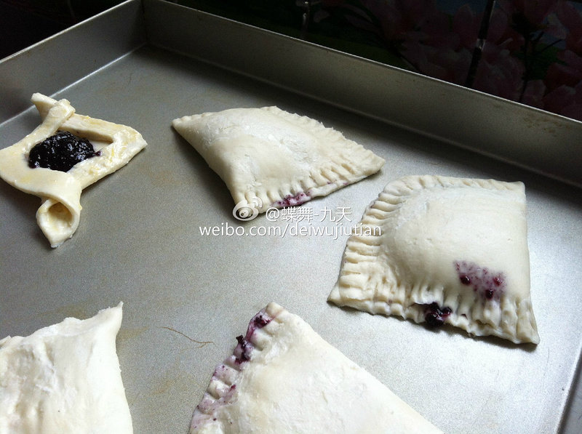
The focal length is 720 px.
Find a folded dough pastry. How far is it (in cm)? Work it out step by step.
Location: (275, 155)
Endpoints: (176, 130), (377, 171)
Size in the image = sqrt((377 - 176)^2 + (171 - 130)^2) = 205 px
Real size ≈ 10.3 cm
Depth = focal length * real size / size in the image = 720 * 10.3 / 205 = 36.2 cm
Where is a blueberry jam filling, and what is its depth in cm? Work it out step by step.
Location: (61, 152)
Endpoints: (28, 157), (99, 151)
Size in the image = sqrt((99 - 28)^2 + (157 - 151)^2) = 71 px
Real size ≈ 3.6 cm
Depth = focal length * real size / size in the image = 720 * 3.6 / 71 = 36.5 cm
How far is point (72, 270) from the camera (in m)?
0.328
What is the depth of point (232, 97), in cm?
42.2
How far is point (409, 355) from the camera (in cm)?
30.3
